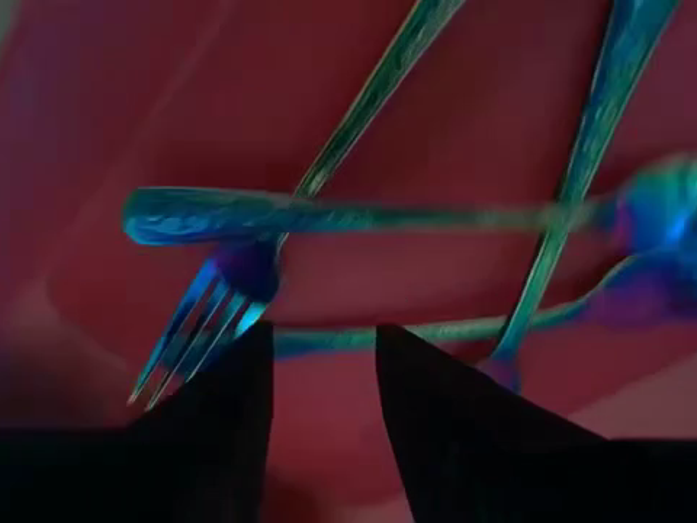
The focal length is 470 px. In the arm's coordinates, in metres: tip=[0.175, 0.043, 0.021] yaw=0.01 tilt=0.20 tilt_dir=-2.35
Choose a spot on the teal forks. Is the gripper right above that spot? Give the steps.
Teal forks: at (362, 218)
Going straight down, the gripper lands at: (343, 267)
Error right in the picture ≈ 0.005 m
Error up in the picture ≈ 0.016 m
Picture right, in the arm's axes = (cos(yaw), sin(yaw)) = (cos(0.01), sin(0.01)) = (1.000, 0.010)
Picture up, in the arm's axes = (-sin(yaw), cos(yaw)) = (-0.010, 1.000)
Move = error right × picture right + error up × picture up = 0.005 × (1.000, 0.010) + 0.016 × (-0.010, 1.000) = (0.005, 0.016) m
Goal = tip + move = (0.175, 0.043) + (0.005, 0.016) = (0.180, 0.059) m
Distance to move = √(0.005² + 0.016²) = 0.017 m
Lined up (within 0.02 m)? 0.017 < 0.02, so yes
